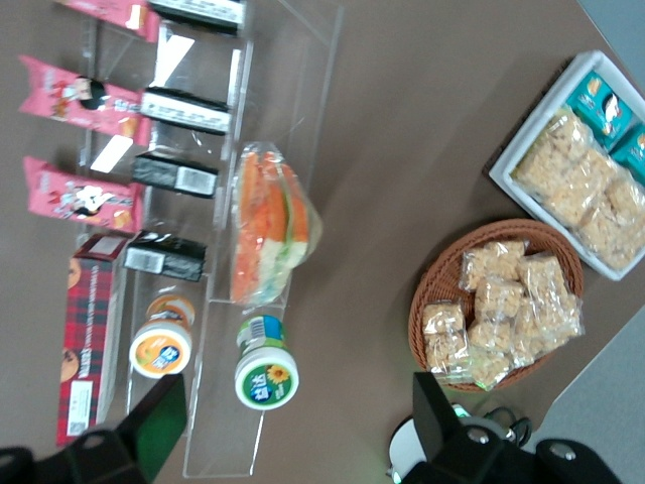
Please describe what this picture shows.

The picture shows a clear rack holding packaged snacks, small dark boxes and two containers, beside a wicker basket and a white tray of wrapped snacks on a brownish-grey surface.

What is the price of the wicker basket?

The price of the basket cannot be determined from the photo.

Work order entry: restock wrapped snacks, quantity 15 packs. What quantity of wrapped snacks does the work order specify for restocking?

The work order specifies 15 packs.

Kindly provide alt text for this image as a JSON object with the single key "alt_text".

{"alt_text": "Overhead view of packaged food on a clear rack, with wrapped snacks in a wicker basket and a white tray nearby"}

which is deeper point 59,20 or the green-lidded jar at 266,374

point 59,20

